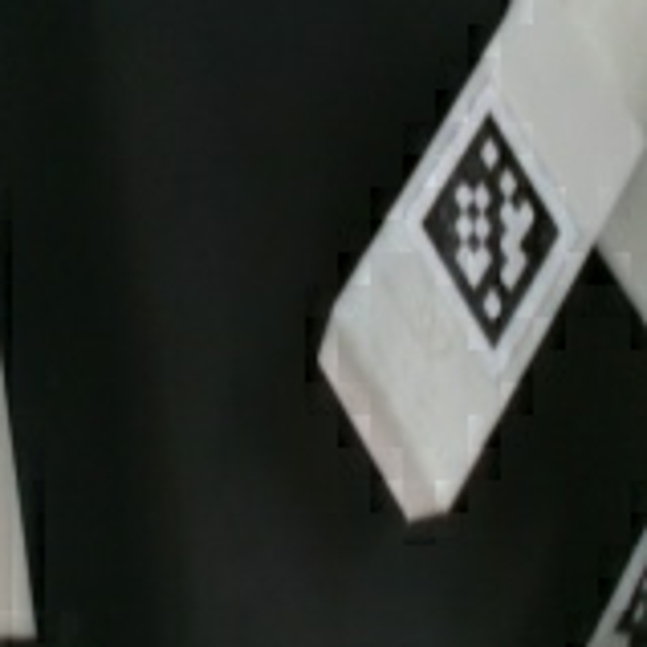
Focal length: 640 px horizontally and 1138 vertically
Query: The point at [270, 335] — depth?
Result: 0.152 metres.
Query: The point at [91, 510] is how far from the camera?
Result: 0.144 metres.
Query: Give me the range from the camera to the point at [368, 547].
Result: 0.145 metres.
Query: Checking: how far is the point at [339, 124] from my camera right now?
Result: 0.161 metres.
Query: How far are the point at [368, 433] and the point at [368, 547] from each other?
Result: 0.015 metres.
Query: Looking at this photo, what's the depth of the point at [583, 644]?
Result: 0.144 metres.
